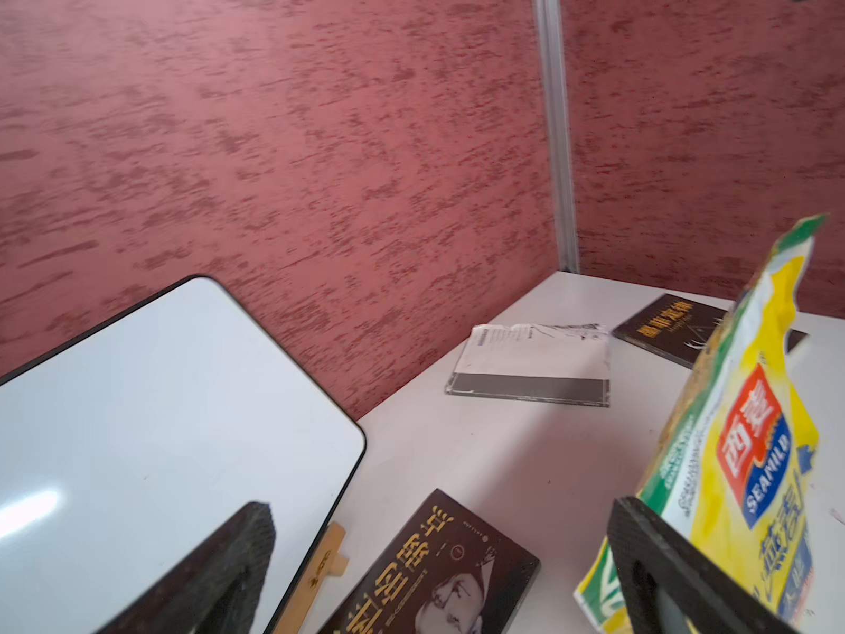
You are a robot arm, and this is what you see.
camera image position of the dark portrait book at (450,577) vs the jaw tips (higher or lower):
Lower
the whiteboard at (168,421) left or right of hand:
Left
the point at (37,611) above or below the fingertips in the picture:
Below
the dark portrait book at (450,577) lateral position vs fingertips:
1 cm to the right
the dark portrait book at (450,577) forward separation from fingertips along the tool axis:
15 cm
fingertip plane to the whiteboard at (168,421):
20 cm
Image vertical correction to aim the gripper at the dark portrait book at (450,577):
Down
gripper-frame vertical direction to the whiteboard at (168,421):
Down
